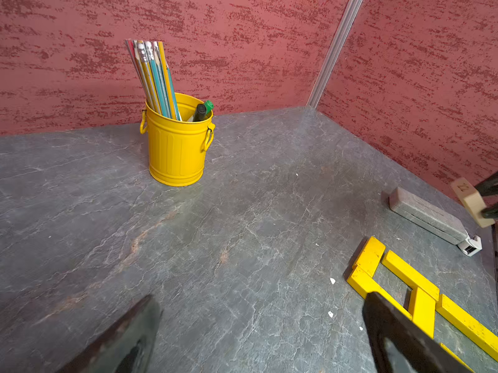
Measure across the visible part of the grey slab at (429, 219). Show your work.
Physical size ≈ 6.4 cm
Endpoints: (424, 229), (436, 206)
Apparent size = sqrt((436 - 424)^2 + (229 - 206)^2) = 26 px
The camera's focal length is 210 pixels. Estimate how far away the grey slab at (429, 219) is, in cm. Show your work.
Depth = focal length * physical size / apparent size = 210 * 6.4 / 26 = 51.7 cm
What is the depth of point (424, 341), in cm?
6.6
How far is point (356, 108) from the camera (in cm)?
83.3
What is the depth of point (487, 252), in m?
0.51
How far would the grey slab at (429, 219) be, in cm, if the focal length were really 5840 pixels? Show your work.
Depth = focal length * physical size / apparent size = 5840 * 6.4 / 26 = 1437.5 cm
